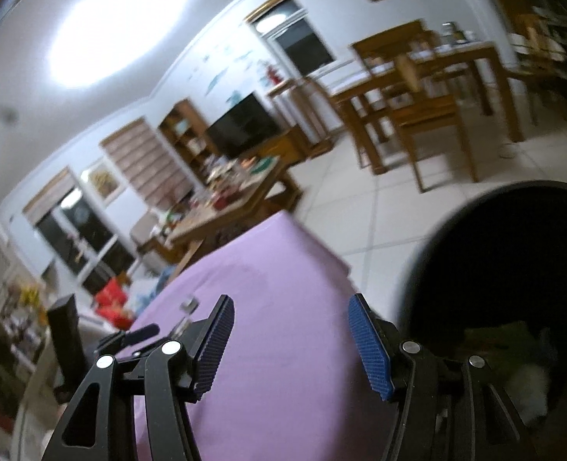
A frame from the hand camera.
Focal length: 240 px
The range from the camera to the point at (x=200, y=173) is 4362 mm.
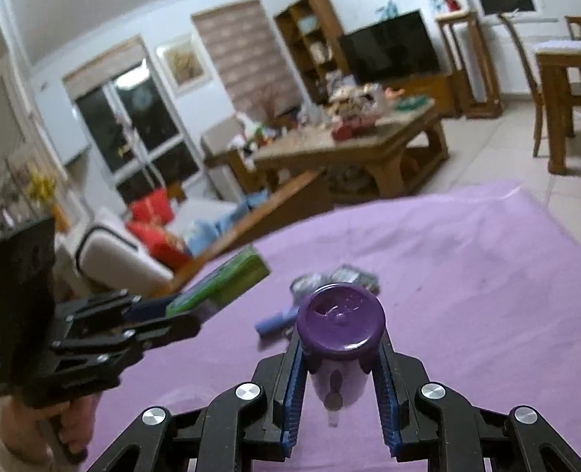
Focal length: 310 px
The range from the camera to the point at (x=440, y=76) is 2548 mm.
